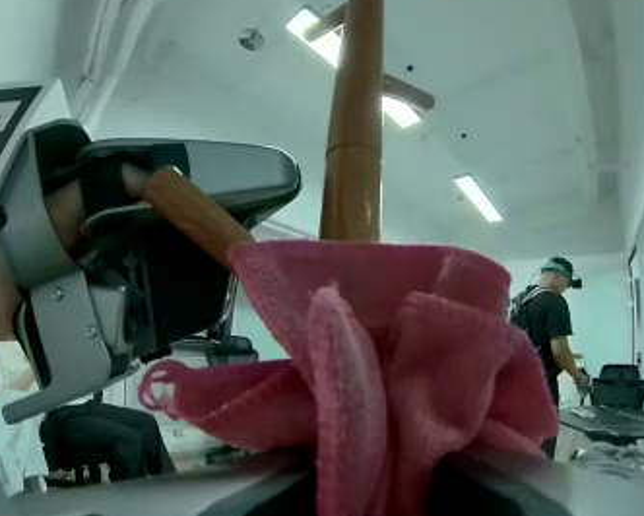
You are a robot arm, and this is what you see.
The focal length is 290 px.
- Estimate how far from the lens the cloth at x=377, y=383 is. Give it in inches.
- Looks like 3.2 inches.
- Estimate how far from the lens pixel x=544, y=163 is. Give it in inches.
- Looks like 112.8 inches.
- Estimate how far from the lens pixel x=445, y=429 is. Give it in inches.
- Looks like 3.0 inches.
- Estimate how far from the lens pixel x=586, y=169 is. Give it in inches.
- Looks like 105.2 inches.
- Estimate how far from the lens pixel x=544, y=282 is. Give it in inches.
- Looks like 53.8 inches.
